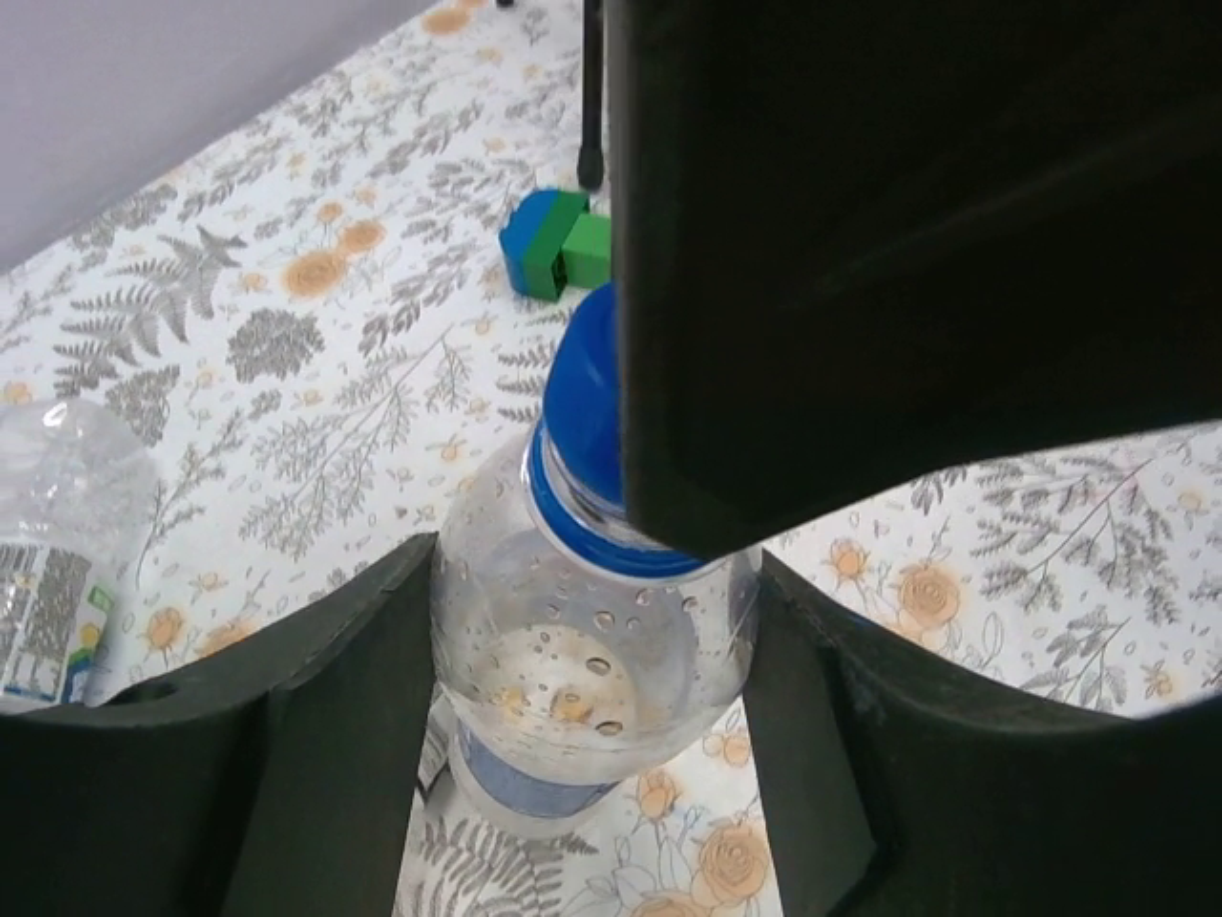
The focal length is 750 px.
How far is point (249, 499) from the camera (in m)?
0.402
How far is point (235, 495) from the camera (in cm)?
40.4
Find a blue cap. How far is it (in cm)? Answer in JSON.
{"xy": [583, 383], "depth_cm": 8.3}
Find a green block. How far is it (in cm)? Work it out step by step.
Position in the image: (545, 272)
Edge pixels: (538, 296), (566, 193)
Span in the image = sqrt((566 - 538)^2 + (296 - 193)^2) = 107 px
Physical span ≈ 6.6 cm
Depth = focal length * physical span / span in the image = 750 * 6.6 / 107 = 46.3 cm
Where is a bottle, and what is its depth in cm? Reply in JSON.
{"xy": [592, 648], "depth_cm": 11.1}
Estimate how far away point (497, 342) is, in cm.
44.3
